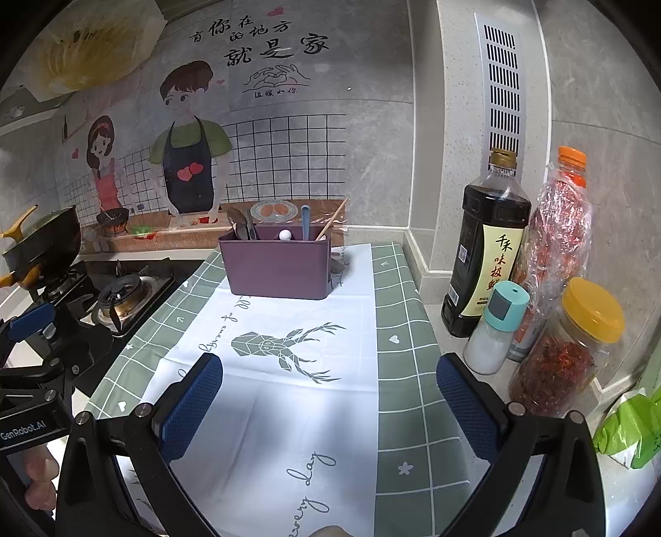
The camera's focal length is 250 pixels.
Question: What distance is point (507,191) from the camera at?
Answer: roughly 236 millimeters

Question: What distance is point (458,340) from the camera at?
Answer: roughly 339 millimeters

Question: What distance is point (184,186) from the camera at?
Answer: roughly 557 millimeters

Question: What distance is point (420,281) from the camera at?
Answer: roughly 404 millimeters

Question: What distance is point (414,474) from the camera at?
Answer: roughly 173 millimeters

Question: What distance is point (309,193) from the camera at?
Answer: roughly 550 millimeters

